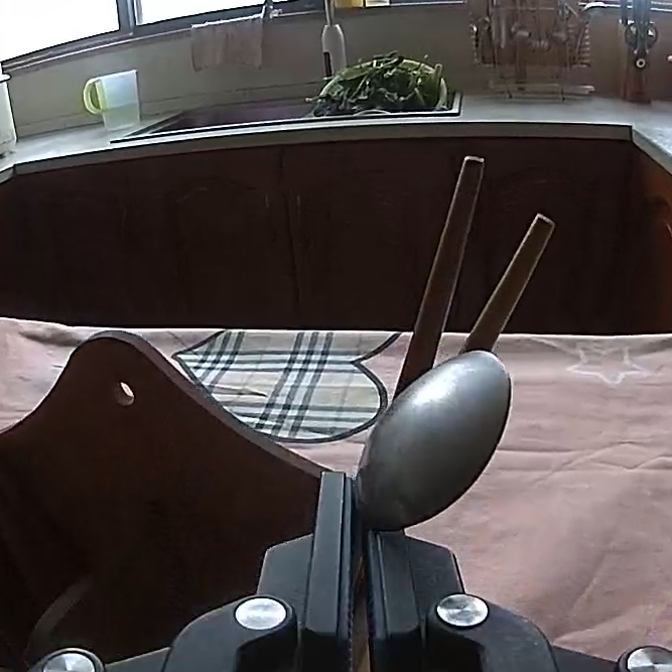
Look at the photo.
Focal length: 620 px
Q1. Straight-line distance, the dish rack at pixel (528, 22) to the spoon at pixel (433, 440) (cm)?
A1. 152.3 centimetres

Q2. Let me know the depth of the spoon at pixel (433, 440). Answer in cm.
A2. 10.8 centimetres

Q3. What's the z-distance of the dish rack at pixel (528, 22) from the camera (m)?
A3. 1.349 metres

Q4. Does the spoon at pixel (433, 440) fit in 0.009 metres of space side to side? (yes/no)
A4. no

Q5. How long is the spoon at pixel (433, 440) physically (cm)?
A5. 4.0 centimetres

